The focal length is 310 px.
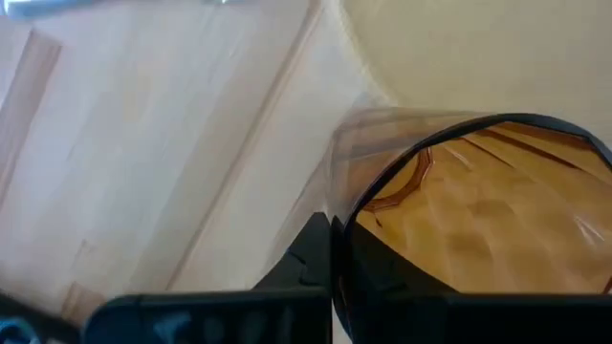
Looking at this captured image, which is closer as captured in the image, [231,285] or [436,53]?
[436,53]

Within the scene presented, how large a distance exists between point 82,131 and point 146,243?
0.10 metres

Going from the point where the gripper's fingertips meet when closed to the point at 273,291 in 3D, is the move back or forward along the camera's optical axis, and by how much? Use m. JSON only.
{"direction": "back", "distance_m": 0.072}

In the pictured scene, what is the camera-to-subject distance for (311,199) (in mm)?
239

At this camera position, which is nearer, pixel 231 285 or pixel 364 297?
pixel 364 297

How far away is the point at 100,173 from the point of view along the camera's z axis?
23.0 centimetres

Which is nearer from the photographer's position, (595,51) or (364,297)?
(364,297)

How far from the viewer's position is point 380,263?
0.07m

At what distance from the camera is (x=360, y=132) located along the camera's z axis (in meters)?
0.23

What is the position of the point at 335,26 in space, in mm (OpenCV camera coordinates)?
(18, -104, 215)

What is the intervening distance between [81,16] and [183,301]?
0.26m

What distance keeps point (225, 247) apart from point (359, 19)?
0.20 meters

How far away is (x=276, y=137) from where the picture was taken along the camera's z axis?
229mm

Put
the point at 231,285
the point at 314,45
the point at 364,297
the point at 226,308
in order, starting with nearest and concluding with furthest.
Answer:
the point at 226,308 → the point at 364,297 → the point at 314,45 → the point at 231,285

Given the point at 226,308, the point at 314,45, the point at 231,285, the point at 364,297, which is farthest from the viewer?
the point at 231,285

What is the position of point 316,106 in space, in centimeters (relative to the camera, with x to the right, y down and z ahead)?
(0.5, -5.0, 22.6)

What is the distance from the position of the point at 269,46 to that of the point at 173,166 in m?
0.11

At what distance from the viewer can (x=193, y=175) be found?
0.23 metres

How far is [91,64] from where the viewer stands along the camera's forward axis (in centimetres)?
21.6

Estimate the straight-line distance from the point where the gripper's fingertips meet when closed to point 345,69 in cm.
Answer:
14.7

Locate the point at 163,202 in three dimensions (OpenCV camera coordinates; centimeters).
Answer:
(-11.1, 2.1, 23.6)

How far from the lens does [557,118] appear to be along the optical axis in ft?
0.75

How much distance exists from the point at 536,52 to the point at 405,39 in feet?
0.32

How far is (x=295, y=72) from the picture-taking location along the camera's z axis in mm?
221

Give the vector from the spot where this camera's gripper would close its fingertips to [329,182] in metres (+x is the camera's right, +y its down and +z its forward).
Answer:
(0.006, -0.014, 0.127)

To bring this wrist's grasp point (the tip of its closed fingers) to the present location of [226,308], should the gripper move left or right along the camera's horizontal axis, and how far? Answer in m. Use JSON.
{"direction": "left", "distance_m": 0.020}

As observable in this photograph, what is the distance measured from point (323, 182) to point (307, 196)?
0.053ft
